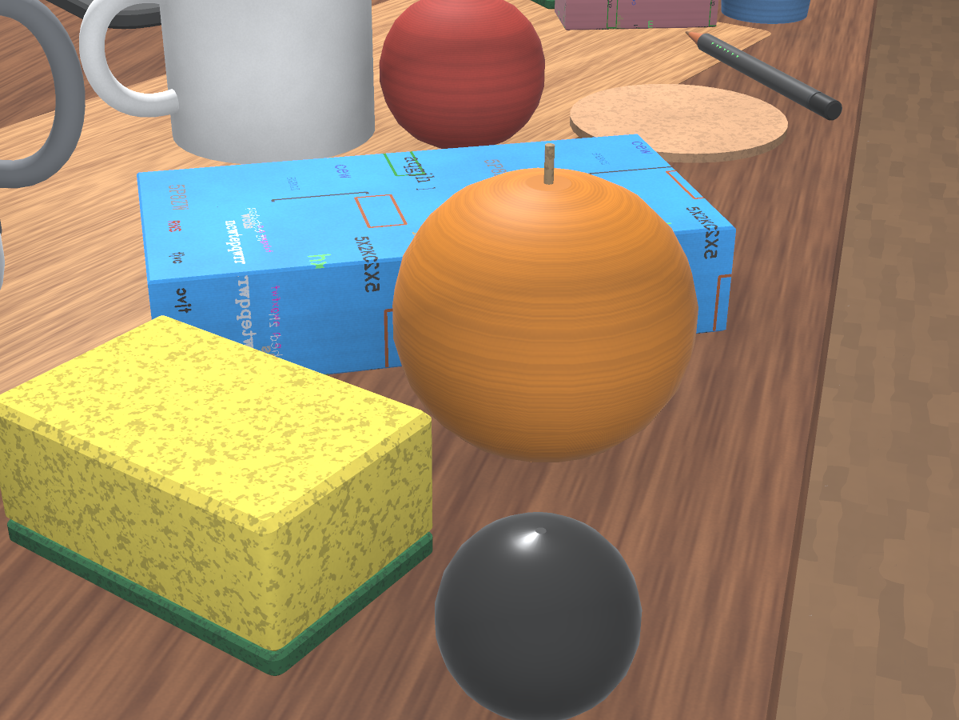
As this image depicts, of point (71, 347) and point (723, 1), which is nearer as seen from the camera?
point (71, 347)

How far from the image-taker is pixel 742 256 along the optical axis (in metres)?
0.51

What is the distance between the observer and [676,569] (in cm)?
34.1

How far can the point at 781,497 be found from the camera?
36.9 centimetres

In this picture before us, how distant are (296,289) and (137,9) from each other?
41.5 cm

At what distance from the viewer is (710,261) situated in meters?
0.44

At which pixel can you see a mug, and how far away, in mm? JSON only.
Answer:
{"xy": [251, 76], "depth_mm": 564}

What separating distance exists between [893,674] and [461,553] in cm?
101.5

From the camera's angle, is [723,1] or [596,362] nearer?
[596,362]

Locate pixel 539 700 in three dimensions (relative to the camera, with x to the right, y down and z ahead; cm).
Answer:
(1.2, 6.6, 27.5)

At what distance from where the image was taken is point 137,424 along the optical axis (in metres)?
0.32

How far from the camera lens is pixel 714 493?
14.60 inches

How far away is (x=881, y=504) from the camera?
1.44 m

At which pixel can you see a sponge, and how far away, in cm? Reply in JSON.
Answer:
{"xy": [218, 487], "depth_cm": 29.9}

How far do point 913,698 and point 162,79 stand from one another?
833 mm

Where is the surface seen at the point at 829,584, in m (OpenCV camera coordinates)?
(0.328, 0.210, 1.319)

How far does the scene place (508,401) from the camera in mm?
346

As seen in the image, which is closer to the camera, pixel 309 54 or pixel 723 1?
pixel 309 54

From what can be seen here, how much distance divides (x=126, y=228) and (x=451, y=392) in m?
0.22
